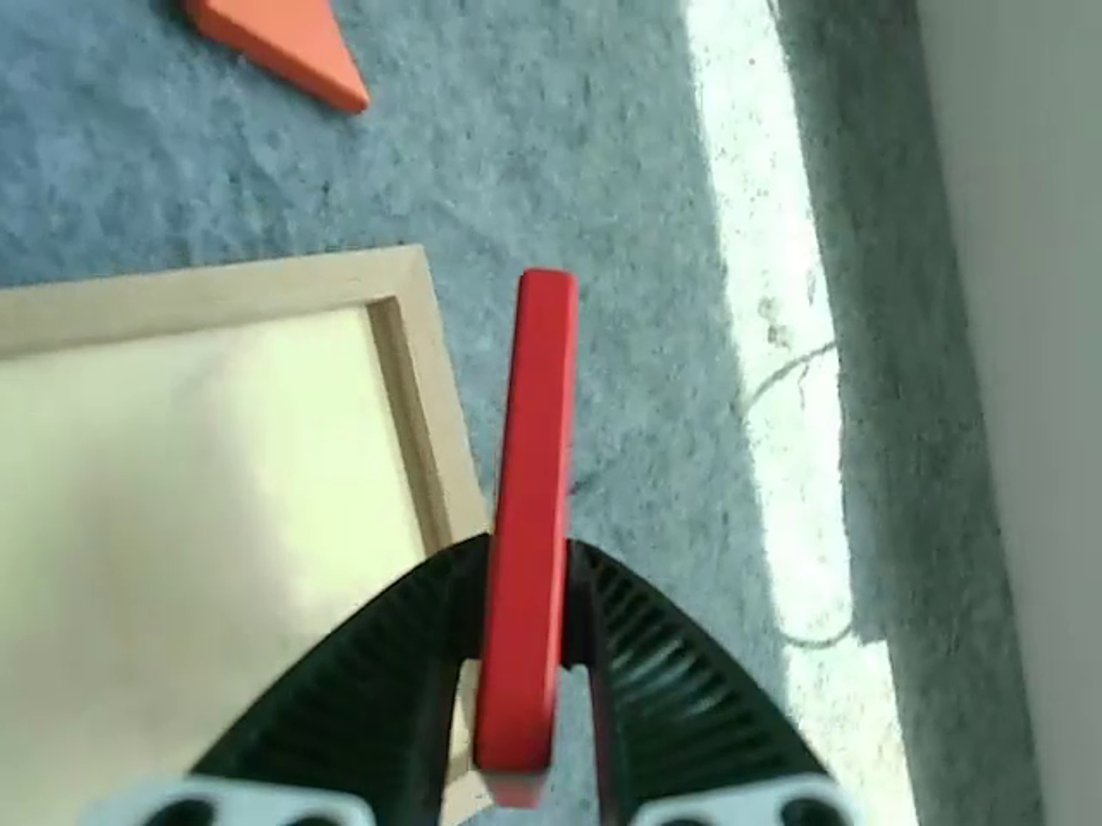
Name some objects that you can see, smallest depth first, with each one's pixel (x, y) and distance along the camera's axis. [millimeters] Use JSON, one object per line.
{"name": "wooden tray", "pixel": [204, 472], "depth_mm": 144}
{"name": "orange block", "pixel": [300, 42], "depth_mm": 154}

